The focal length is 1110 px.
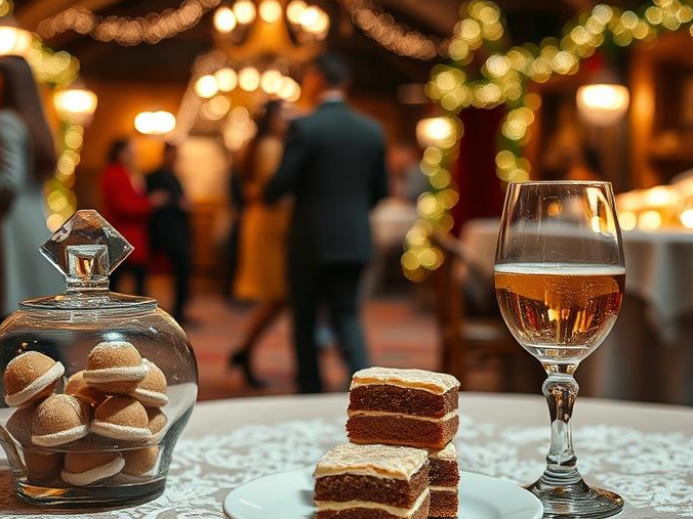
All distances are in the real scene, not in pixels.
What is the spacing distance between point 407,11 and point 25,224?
11661 mm

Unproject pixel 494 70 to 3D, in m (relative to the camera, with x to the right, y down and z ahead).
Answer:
(1.56, -1.99, 11.64)

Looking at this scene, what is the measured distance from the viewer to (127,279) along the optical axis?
1141 cm

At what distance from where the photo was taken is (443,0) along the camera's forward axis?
39.3 feet

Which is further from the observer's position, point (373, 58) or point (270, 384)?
point (373, 58)

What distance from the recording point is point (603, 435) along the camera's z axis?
113 cm

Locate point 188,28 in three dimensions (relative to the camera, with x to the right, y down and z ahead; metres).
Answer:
(-2.05, -3.00, 14.24)

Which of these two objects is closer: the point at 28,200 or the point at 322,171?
the point at 28,200

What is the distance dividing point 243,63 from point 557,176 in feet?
9.97

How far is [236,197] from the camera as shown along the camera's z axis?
9687mm

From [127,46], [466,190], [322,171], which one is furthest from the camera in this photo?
[127,46]

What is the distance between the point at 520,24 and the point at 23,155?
9.73m

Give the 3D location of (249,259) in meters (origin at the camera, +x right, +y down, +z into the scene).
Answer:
(-0.51, 0.00, 5.88)

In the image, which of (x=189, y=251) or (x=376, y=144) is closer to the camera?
(x=376, y=144)

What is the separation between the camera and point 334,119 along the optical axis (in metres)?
4.35

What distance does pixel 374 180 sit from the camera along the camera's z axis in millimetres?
4489

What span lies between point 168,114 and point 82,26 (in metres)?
1.66

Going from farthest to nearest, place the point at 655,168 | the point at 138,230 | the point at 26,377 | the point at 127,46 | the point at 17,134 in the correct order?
1. the point at 127,46
2. the point at 655,168
3. the point at 138,230
4. the point at 17,134
5. the point at 26,377

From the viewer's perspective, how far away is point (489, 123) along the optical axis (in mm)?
12556

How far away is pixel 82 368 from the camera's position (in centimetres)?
82

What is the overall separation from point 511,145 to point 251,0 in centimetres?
401

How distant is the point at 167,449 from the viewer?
2.79ft

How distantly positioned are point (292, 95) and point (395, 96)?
6951 mm
